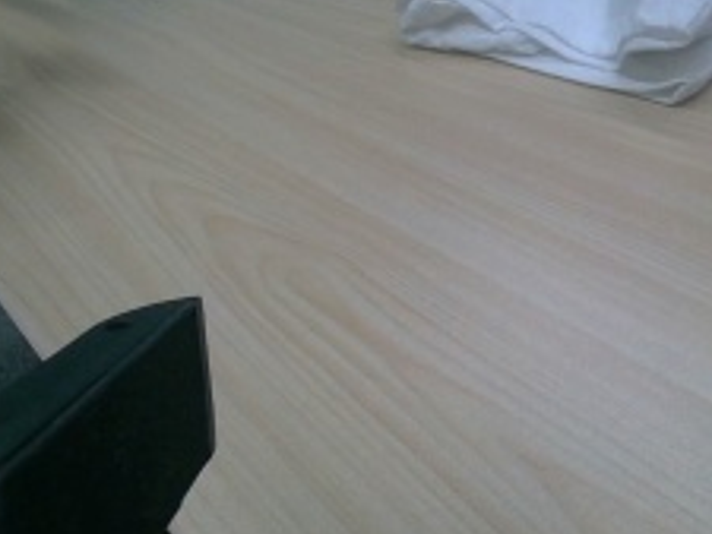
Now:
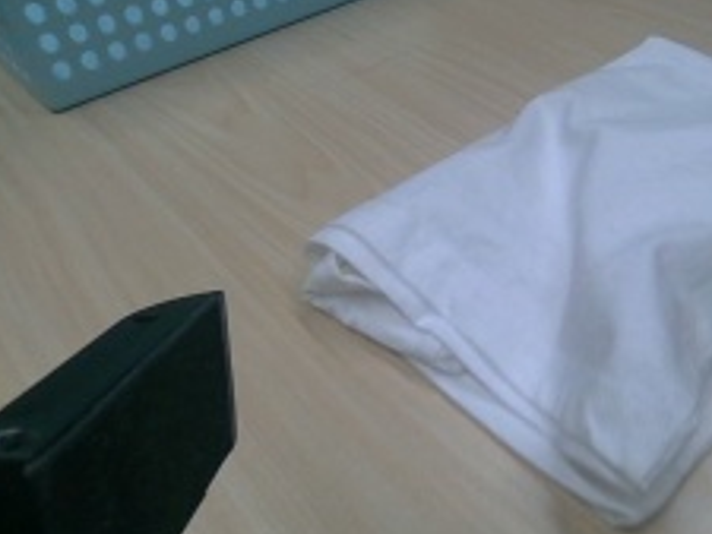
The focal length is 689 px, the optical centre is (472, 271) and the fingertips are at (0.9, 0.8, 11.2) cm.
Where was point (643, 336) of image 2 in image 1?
out of view
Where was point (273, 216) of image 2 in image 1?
[363, 12]
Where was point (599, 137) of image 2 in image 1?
out of view
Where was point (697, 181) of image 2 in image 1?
out of view
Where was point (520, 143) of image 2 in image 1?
out of view
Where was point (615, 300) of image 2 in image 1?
out of view
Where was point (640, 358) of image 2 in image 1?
out of view
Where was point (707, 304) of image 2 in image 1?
out of view
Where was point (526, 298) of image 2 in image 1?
out of view
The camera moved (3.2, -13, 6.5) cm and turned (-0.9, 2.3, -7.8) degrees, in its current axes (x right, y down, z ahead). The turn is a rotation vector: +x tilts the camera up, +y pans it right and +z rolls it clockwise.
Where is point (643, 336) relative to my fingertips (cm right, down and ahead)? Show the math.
In image 1: out of view, so can't triangulate
Depth ≈ 20.1 cm
Right of the camera = (x − centre x) × depth ÷ focal length = (643 − 472) × 20.1 ÷ 689 = 5.0 cm
Down from the camera = (y − centre y) × depth ÷ focal length = (336 − 271) × 20.1 ÷ 689 = 1.9 cm
From the fingertips = (right, down, depth) − fingertips = (5.0, 1.9, 20.1) − (0.9, 0.8, 11.2) = (4.1, 1.1, 8.9) cm
Is that point where the fingertips would close? no
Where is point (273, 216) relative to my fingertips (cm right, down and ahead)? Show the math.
In image 1: (363, 12)
Lens distortion: small
With the camera's turn undone = (363, 12) rotated by (0.9, -2.3, 7.8) degrees = (371, -17)
Parallax in y = -17 − 216 = -233 px
Pixels from centre = -17 − 271 = -288 px
Depth = (focal length × move down − pixels from centre × move ahead) ÷ parallax = (689 × (-13) − (-288) × 6.5) ÷ (-233) = (-8957 − (-1872)) ÷ (-233) = -7085 ÷ (-233) = 30.4 cm
Right of the camera = (x − centre x) × depth ÷ focal length = (273 − 472) × 30.4 ÷ 689 = -8.8 cm
Down from the camera = (y − centre y) × depth ÷ focal length = (216 − 271) × 30.4 ÷ 689 = -2.4 cm
From the fingertips = (right, down, depth) − fingertips = (-8.8, -2.4, 30.4) − (0.9, 0.8, 11.2) = (-9.7, -3.2, 19.2) cm
Is that point where the fingertips would close? no
